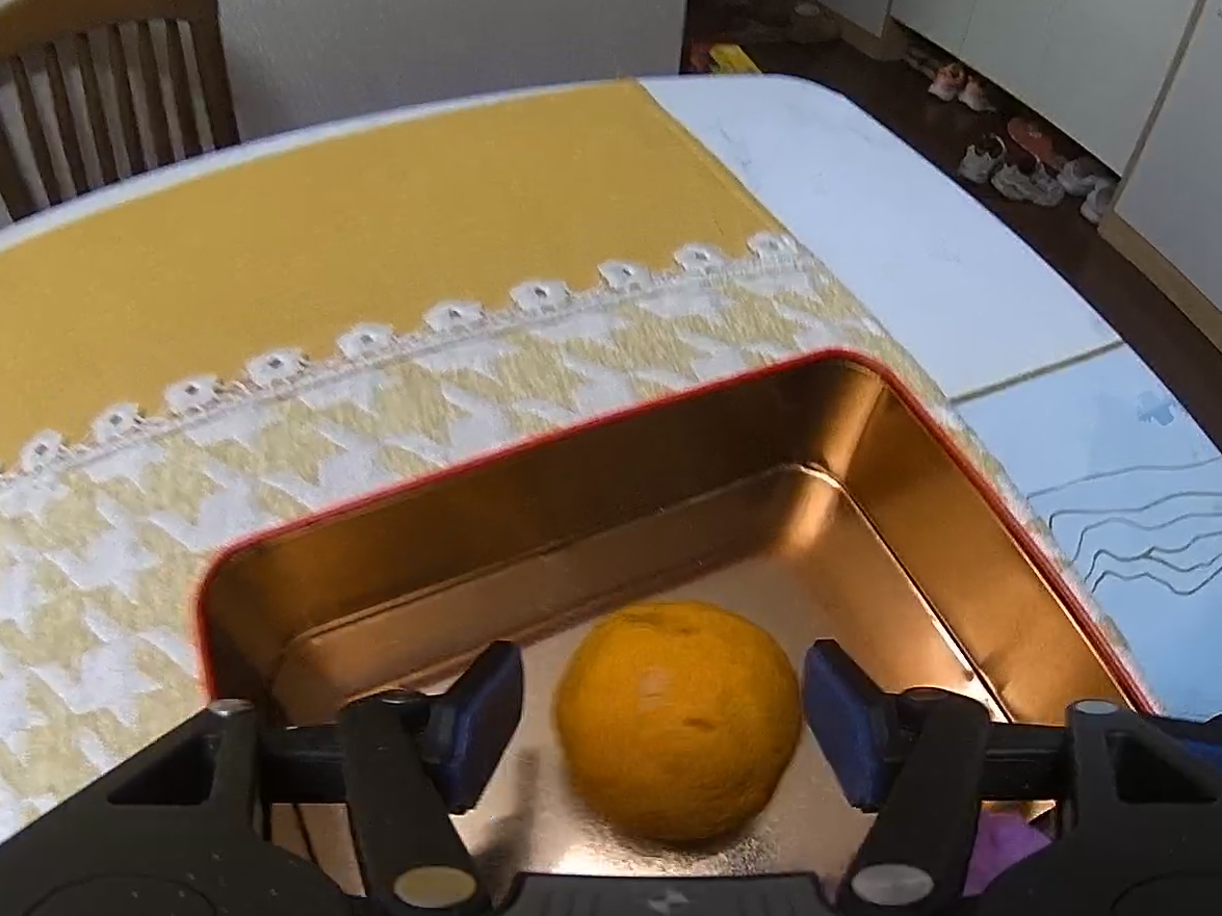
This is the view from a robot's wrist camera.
Q: Please tell me the depth of the wooden chair located at (92,81) as seen from the camera. Roughly is fine. Answer in a sentence.
A: The estimated depth of the wooden chair located at (92,81) from the camera is 68 cm.
Q: how wide the orange located at (679,717) is? Roughly is fine. Answer in a sentence.
A: A gripper closing on the orange located at (679,717) needs an opening of about 5 cm.
Q: What's the z-distance of the orange located at (679,717) from the camera? Roughly is fine. Tell me briefly.
A: The orange located at (679,717) sits 14 cm from the camera.
Q: Length of the straight line joining the wooden chair located at (92,81) and the orange located at (679,717)? Roughly is fine. Answer in a sentence.
A: The real-world distance between the wooden chair located at (92,81) and the orange located at (679,717) is approximately 105 cm.
